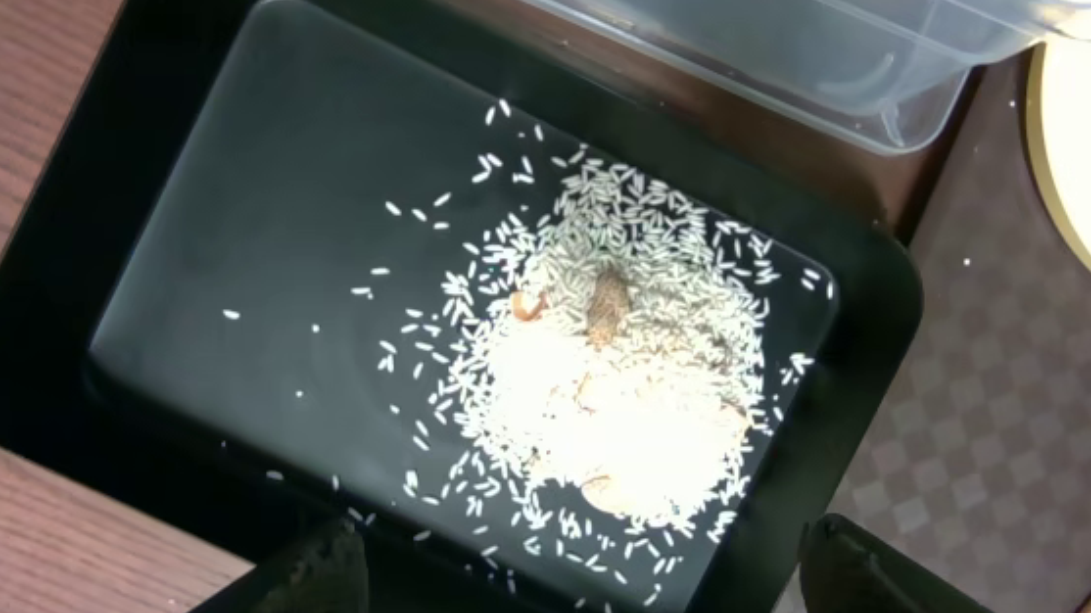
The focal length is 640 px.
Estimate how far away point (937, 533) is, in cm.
24.9
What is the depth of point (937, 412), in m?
0.247
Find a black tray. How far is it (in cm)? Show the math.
Position in the image: (124, 429)
Opposite edges: (357, 504), (566, 70)
Apparent size = sqrt((566 - 357)^2 + (504 - 70)^2) = 482 px
Real size ≈ 17.4 cm
Distance = focal length * real size / apparent size = 640 * 17.4 / 482 = 23.1 cm
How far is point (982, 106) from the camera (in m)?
0.241
